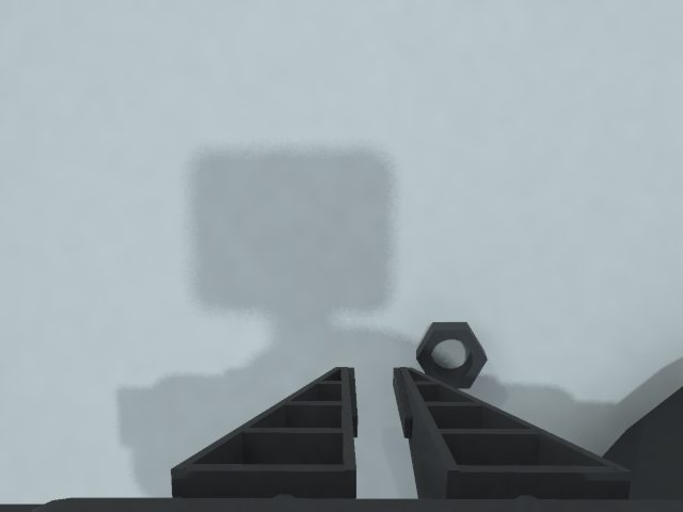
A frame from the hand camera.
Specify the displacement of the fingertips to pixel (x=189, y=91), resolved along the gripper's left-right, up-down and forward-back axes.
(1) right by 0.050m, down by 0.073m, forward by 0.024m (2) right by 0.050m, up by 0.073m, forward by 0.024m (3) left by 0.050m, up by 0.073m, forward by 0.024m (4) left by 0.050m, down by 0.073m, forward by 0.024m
3

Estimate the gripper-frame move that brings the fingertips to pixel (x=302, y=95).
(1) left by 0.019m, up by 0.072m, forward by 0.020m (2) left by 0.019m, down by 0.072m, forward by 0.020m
1

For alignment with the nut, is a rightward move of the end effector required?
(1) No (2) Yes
2

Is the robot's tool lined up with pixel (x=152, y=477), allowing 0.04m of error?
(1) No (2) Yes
1

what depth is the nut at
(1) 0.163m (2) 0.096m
1

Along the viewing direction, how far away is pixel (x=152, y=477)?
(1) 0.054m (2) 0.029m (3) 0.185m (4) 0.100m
3

